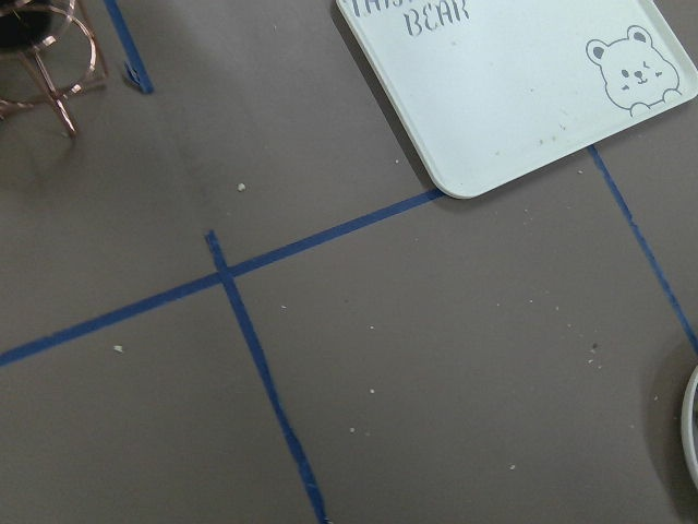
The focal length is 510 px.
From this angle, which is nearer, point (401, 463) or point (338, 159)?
point (401, 463)

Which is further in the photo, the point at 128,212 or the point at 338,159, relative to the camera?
the point at 338,159

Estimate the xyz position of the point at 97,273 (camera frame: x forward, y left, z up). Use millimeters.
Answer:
(387, 192, -6)

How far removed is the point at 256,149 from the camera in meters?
0.443

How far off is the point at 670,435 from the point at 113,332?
0.500 metres

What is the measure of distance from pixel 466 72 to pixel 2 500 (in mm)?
532

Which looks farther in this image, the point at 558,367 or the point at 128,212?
the point at 558,367

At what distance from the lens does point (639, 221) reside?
527 millimetres

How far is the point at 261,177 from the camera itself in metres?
0.438

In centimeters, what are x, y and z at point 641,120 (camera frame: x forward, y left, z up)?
(56.0, -32.3, 16.0)

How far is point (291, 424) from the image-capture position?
0.396 m

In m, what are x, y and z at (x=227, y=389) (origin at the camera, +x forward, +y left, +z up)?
(0.390, 0.094, -0.095)

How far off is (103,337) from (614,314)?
0.456 m

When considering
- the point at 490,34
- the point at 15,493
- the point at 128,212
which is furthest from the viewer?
the point at 490,34

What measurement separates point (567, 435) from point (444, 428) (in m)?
0.118

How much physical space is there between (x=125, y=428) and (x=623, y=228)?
0.493 meters

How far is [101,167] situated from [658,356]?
21.02 inches

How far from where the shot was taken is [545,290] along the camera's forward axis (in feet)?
1.574

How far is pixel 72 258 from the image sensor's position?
1.264 ft

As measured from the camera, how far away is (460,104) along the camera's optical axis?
1.660 feet

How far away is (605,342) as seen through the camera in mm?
483

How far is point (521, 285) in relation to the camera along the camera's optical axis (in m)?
0.475

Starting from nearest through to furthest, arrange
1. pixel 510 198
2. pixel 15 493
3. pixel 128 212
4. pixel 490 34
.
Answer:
pixel 15 493 → pixel 128 212 → pixel 510 198 → pixel 490 34
